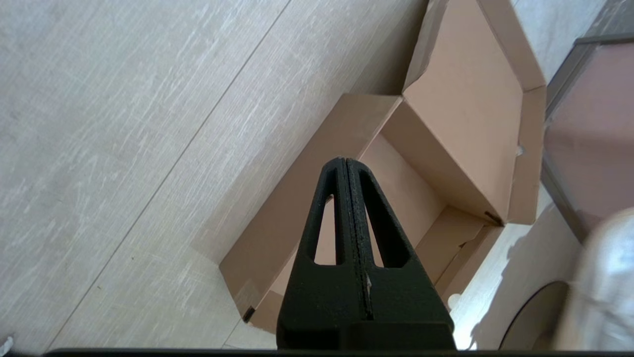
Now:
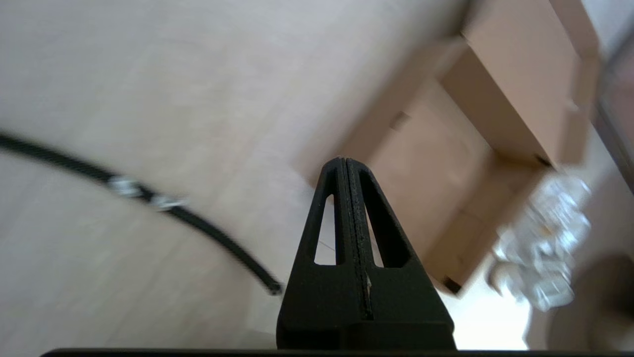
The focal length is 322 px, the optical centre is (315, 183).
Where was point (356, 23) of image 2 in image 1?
[255, 79]
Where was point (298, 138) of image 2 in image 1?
[193, 230]
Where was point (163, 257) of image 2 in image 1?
out of view
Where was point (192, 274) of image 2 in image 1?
out of view
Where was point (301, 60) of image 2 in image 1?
[183, 135]
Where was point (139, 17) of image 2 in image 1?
out of view
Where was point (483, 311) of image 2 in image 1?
out of view
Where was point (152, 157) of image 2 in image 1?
out of view
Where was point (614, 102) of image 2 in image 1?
[563, 140]
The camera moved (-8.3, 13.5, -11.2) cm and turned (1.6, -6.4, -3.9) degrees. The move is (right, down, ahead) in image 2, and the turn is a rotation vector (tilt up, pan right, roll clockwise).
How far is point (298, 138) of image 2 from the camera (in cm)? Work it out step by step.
Match in image 1: (193, 230)
Lens distortion: small
Without the rotation = (193, 230) rotated by (-1.6, 6.4, 3.9) degrees = (229, 230)
Disparity in y = 230 - 138 = 92 px
Pixels from centre = 230 - 183 = 47 px
Depth = (focal length * move down - pixels from centre * move ahead) / disparity = (322 * 13.5 - 47 * (-11.2)) / 92 = (4347 - (-526.4)) / 92 = 4873.4 / 92 = 53.0 cm
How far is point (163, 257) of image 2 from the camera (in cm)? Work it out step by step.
Match in image 1: out of view, so can't triangulate
Depth: about 50.4 cm
